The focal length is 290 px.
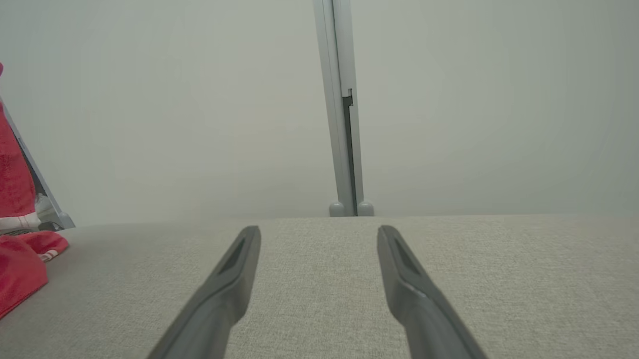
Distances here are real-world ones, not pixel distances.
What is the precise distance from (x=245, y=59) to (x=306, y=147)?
22.8 centimetres

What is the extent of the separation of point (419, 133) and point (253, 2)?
0.426m

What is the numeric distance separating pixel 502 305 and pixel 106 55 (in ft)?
2.972

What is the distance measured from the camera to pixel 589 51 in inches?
20.03

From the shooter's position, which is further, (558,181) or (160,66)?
(160,66)

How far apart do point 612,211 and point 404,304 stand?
777mm

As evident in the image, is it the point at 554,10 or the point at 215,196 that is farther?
the point at 215,196

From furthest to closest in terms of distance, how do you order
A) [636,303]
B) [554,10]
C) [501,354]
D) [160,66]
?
[160,66], [554,10], [636,303], [501,354]

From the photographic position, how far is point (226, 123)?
0.709 m

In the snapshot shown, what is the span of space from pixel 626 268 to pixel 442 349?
291mm

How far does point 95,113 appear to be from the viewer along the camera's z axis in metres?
0.775

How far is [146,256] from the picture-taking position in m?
0.350

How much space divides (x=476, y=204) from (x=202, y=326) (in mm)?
701

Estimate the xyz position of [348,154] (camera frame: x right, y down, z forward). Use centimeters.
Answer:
(6.6, -5.6, 69.2)

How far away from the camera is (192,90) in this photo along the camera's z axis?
696 millimetres

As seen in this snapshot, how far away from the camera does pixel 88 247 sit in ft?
1.318

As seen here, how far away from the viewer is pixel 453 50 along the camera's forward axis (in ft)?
1.828

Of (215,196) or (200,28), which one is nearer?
(200,28)

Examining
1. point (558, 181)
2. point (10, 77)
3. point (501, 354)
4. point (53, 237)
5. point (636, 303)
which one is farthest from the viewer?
point (10, 77)

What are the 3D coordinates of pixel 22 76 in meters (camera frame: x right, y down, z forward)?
(-0.818, -0.288, 0.778)

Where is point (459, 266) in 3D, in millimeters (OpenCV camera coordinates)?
(127, 79, 258)

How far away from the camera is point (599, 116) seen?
536mm

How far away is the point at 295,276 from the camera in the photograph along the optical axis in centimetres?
27.1
